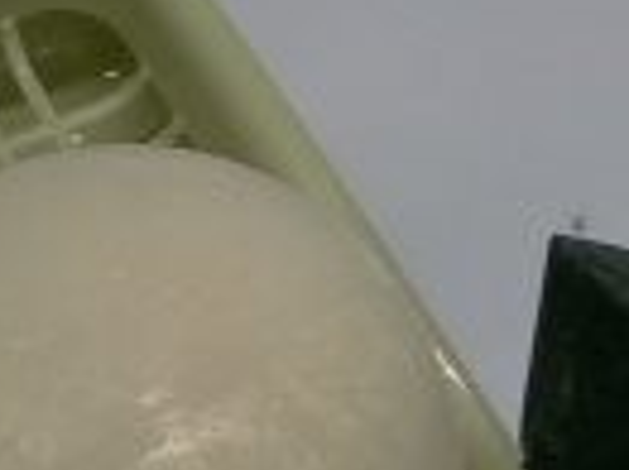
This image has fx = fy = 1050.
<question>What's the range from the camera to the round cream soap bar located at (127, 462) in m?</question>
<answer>0.093</answer>
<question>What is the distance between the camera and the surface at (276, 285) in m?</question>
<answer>0.106</answer>
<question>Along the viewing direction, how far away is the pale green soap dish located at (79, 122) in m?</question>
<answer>0.150</answer>
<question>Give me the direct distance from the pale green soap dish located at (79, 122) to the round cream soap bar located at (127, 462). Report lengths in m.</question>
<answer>0.071</answer>
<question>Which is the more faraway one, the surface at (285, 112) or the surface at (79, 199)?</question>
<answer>surface at (285, 112)</answer>
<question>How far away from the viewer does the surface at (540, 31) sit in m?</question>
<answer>0.196</answer>
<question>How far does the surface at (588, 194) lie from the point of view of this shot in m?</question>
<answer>0.183</answer>
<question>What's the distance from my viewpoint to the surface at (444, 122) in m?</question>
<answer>0.183</answer>
